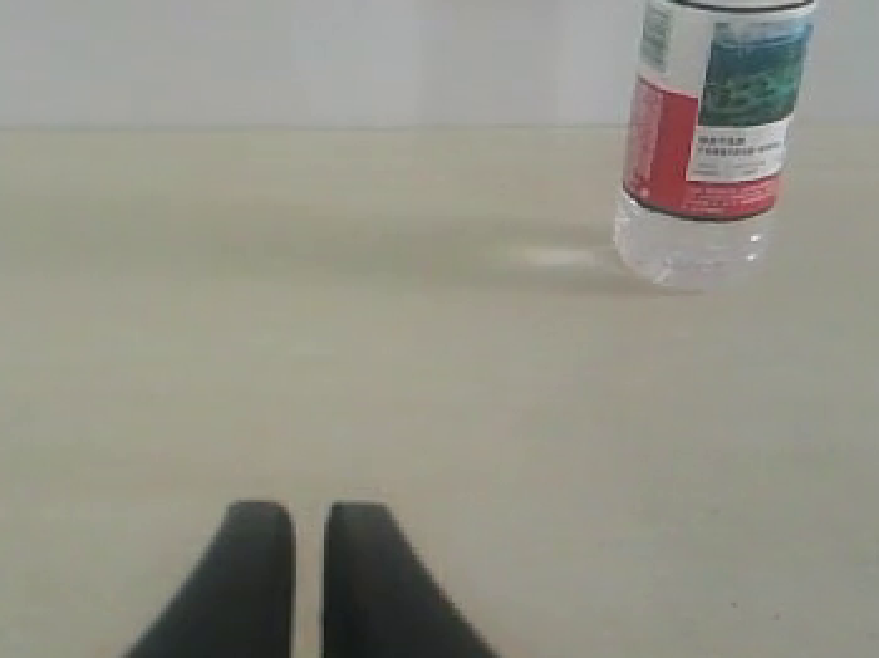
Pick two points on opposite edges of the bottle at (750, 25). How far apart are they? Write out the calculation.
Actual size ≈ 6.2 cm
Edges: (647, 7), (810, 36)
Size in pixels = √((810 − 647)² + (36 − 7)²) = 166 px
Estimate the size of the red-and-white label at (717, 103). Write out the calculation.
Actual size ≈ 8.5 cm
Edges: (701, 219), (730, 10)
Size in pixels = √((730 − 701)² + (219 − 10)²) = 211 px
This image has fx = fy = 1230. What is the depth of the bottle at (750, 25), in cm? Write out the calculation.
Depth = focal length × actual size ÷ size in pixels = 1230 × 6.2 ÷ 166 = 45.9 cm
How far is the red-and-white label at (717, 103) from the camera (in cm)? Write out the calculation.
Depth = focal length × actual size ÷ size in pixels = 1230 × 8.5 ÷ 211 = 49.5 cm
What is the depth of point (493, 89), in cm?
66.2
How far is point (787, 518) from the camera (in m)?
0.406
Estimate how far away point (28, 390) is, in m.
0.475
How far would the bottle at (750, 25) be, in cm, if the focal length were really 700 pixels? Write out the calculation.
Depth = focal length × actual size ÷ size in pixels = 700 × 6.2 ÷ 166 = 26.1 cm
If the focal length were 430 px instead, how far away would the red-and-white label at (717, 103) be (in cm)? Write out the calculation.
Depth = focal length × actual size ÷ size in pixels = 430 × 8.5 ÷ 211 = 17.3 cm
